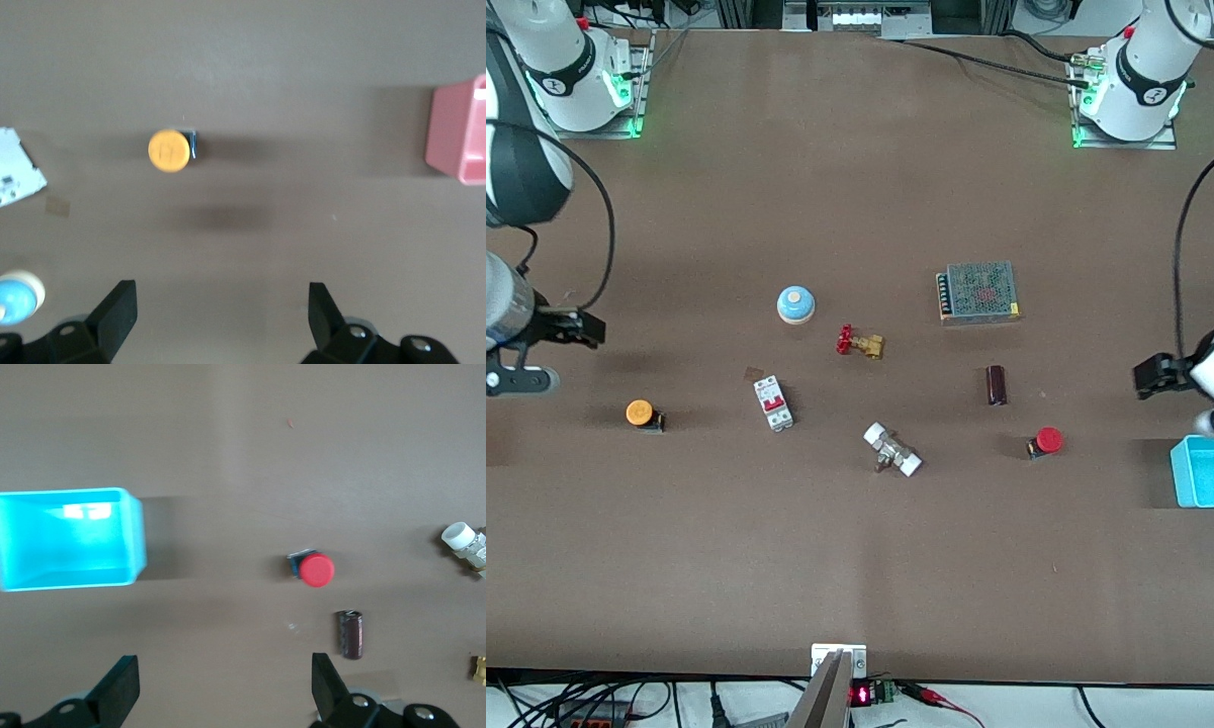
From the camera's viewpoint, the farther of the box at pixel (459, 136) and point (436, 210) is point (436, 210).
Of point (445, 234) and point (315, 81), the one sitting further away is point (445, 234).
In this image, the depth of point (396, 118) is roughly 35.8 centimetres.
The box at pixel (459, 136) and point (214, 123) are 26.4 centimetres apart.
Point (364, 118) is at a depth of 35.6 centimetres.
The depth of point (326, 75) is 34.1 centimetres.
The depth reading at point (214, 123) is 34.8 centimetres.
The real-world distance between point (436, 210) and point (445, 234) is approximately 4.0 centimetres.
